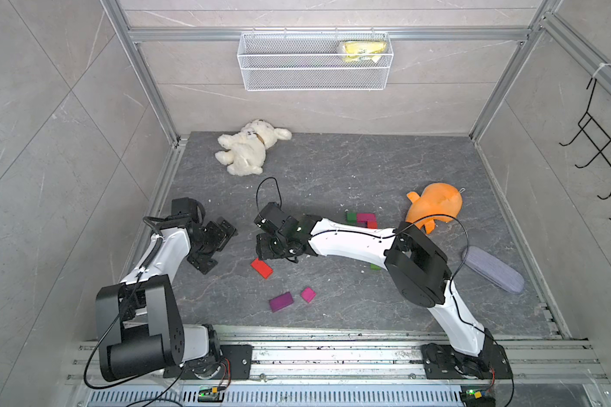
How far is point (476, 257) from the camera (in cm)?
88.7
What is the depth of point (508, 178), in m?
1.102
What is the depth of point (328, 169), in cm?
113.4
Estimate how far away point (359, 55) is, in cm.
88.5
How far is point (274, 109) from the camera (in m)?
1.180
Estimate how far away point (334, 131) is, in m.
1.249
